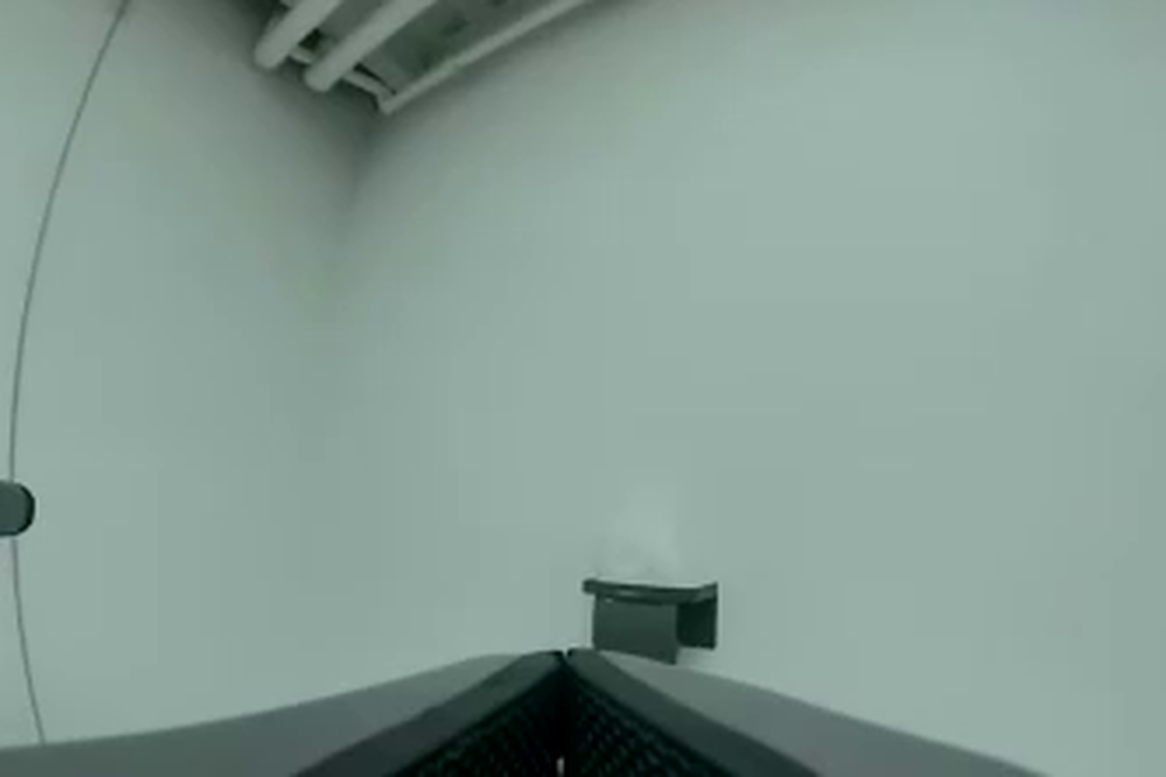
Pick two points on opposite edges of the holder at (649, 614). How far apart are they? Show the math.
True size ≈ 22.3 cm
Edges: (594, 618), (717, 626)
Size in the image = √((717 - 594)² + (626 - 618)²) = 123 px
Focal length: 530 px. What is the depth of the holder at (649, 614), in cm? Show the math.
Depth = focal length × true size / size in the image = 530 × 22.3 / 123 = 96.1 cm
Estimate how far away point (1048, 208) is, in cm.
67.9
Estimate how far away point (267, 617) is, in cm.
163.7
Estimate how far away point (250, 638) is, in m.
1.575
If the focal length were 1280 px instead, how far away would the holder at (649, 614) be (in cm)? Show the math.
Depth = focal length × true size / size in the image = 1280 × 22.3 / 123 = 232.1 cm
